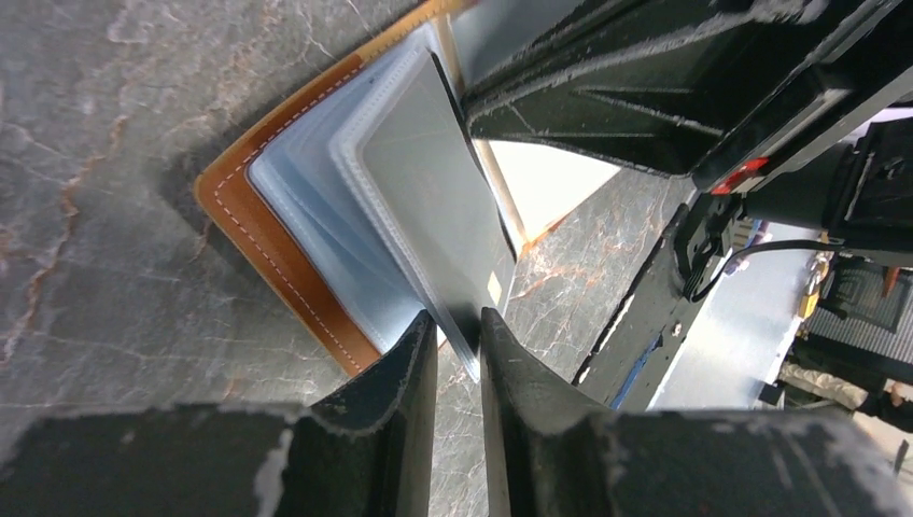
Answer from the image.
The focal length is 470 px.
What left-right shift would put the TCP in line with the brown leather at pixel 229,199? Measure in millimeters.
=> 55 millimetres left, approximately.
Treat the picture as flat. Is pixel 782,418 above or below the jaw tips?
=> In the picture, pixel 782,418 is below the jaw tips.
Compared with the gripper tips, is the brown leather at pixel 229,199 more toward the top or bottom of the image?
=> The brown leather at pixel 229,199 is closer to the top edge than the gripper tips.
